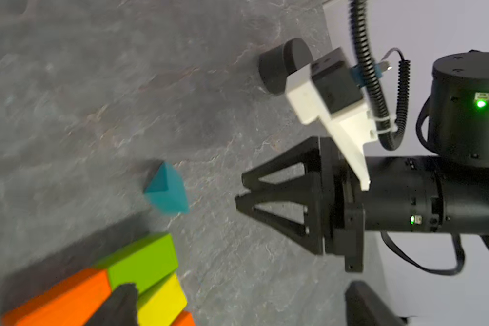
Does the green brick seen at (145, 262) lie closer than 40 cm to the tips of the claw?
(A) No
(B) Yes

B

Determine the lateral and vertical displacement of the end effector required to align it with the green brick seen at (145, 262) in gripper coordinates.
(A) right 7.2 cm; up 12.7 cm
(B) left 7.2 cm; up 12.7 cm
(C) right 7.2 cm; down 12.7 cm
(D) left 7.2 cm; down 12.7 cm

D

